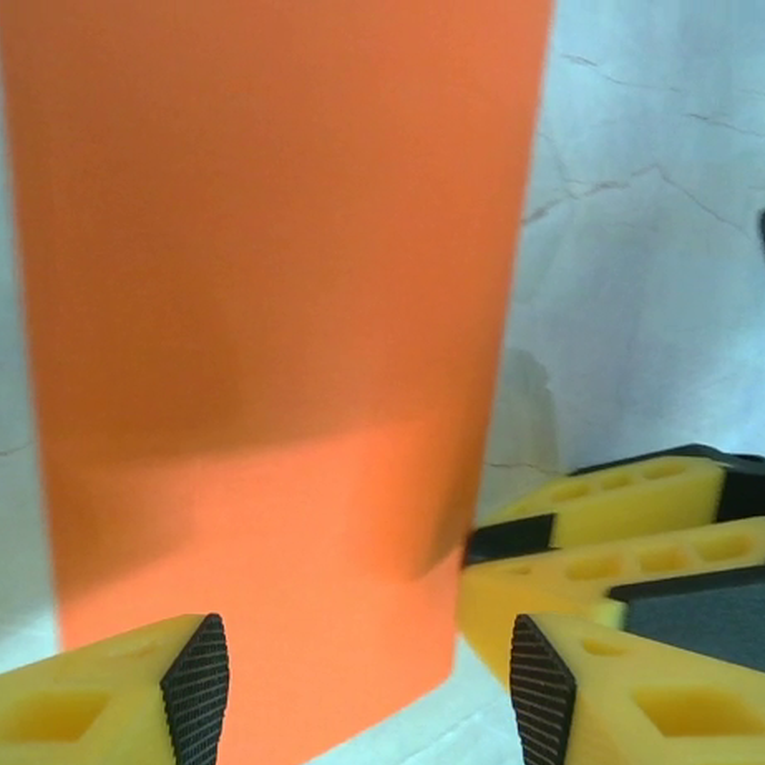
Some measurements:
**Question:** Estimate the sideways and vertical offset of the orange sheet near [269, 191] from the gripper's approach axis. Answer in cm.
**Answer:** Left by 1.5 cm / up by 5.7 cm.

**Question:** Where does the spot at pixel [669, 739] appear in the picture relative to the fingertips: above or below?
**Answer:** Below.

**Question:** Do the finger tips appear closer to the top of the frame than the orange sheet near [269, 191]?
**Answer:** No.

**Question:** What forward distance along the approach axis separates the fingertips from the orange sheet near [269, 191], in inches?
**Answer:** 1.4 in.

